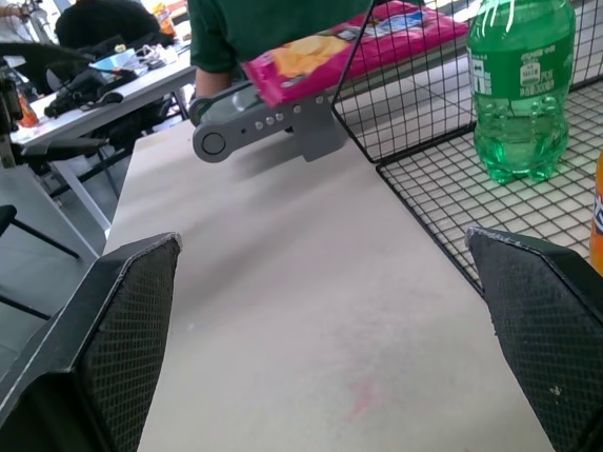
the spot at <574, 280> camera depth: 3 in
the spot at <565, 429> depth from viewpoint: 3 in
the spot at <144, 66> camera range: 55 in
closest between the spot at <111, 446> and the spot at <356, 157>: the spot at <111, 446>
distance from the spot at <537, 115> to the spot at <356, 157>: 7 in
